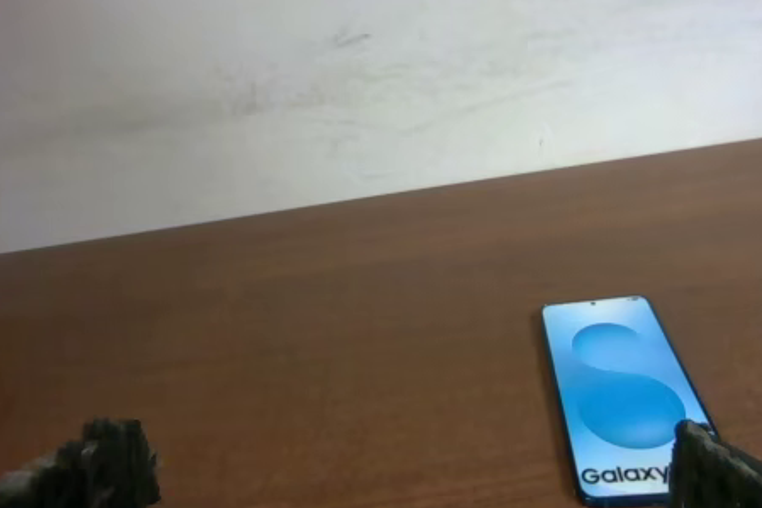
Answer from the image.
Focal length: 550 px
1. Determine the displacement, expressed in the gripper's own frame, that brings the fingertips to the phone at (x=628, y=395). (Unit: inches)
5 in to the right; 5 in down; 7 in forward
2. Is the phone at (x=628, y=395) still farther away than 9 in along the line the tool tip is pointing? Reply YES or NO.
NO
